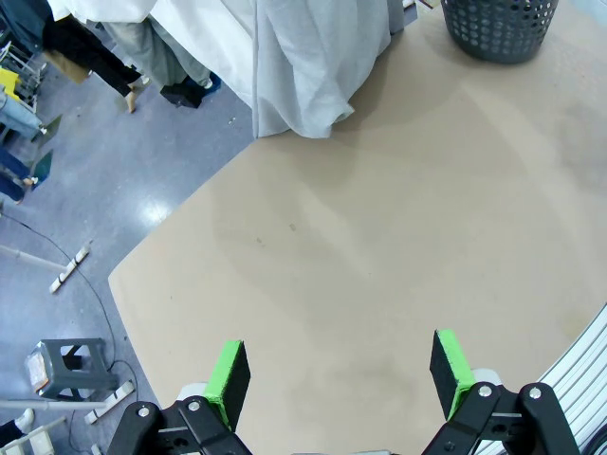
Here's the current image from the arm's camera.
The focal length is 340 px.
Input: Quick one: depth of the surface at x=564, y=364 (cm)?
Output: 33.6 cm
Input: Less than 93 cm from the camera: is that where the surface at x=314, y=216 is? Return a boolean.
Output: True
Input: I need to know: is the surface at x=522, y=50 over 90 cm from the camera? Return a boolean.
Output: False
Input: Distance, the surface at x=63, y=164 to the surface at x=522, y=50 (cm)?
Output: 297.7 cm
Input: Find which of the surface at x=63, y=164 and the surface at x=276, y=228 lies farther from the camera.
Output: The surface at x=63, y=164
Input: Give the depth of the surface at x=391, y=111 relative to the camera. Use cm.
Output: 52.8 cm
